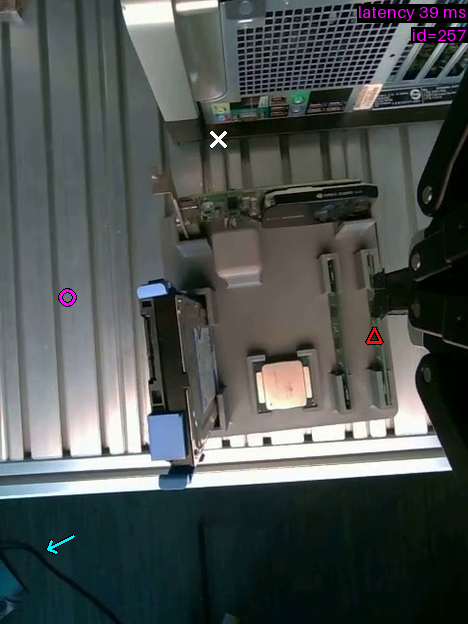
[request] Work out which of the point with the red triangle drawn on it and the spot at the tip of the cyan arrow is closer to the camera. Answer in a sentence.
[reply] The point with the red triangle drawn on it is closest.
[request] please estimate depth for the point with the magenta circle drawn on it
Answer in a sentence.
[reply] That's 38.8 centimetres.
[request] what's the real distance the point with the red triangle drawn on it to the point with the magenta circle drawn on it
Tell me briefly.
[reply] About 30.6 centimetres.
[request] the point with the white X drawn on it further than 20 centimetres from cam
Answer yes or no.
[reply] yes
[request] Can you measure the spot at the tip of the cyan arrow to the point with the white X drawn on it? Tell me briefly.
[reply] About 142.6 centimetres, straight-line.
